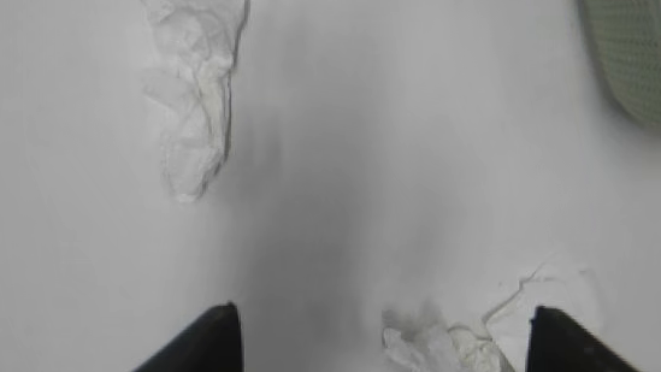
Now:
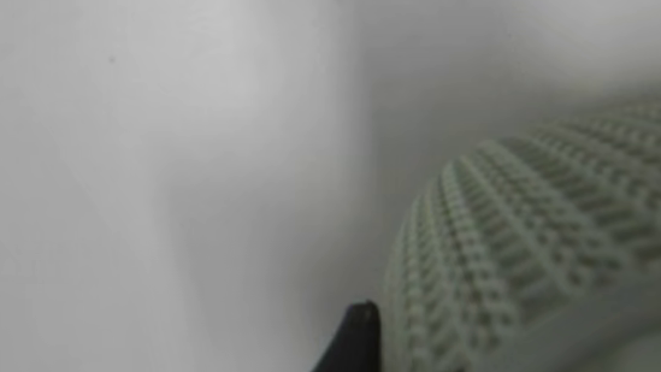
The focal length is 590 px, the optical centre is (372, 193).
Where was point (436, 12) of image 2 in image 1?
[571, 31]
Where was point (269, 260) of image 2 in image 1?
[443, 147]
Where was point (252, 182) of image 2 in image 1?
[451, 97]
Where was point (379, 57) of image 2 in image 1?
[538, 46]
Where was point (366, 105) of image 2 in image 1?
[523, 70]
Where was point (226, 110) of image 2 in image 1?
[453, 52]
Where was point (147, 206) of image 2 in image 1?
[391, 95]
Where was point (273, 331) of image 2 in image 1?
[429, 194]
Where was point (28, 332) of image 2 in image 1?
[291, 156]
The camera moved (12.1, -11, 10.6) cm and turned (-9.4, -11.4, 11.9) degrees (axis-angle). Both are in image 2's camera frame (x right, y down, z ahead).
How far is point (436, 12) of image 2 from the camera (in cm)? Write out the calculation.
In image 1: (571, 31)
Lens distortion: small
Without the rotation = (571, 31) rotated by (9.4, 11.4, -11.9) degrees = (676, -158)
Parallax in x = 676 − 436 = 240 px
Pixels from centre = 676 − 372 = 304 px
Depth = (focal length × move right − pixels from centre × move ahead) / parallax = (590 × 12.1 − 304 × 10.6) / 240 = (7139 − 3222.4) / 240 = 3916.6 / 240 = 16.3 cm
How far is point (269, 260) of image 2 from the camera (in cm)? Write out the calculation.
In image 1: (443, 147)
Lens distortion: small
Without the rotation = (443, 147) rotated by (9.4, 11.4, -11.9) degrees = (547, 16)
Parallax in x = 547 − 269 = 278 px
Pixels from centre = 547 − 372 = 175 px
Depth = (focal length × move right − pixels from centre × move ahead) / parallax = (590 × 12.1 − 175 × 10.6) / 278 = (7139 − 1855) / 278 = 5284 / 278 = 19.0 cm
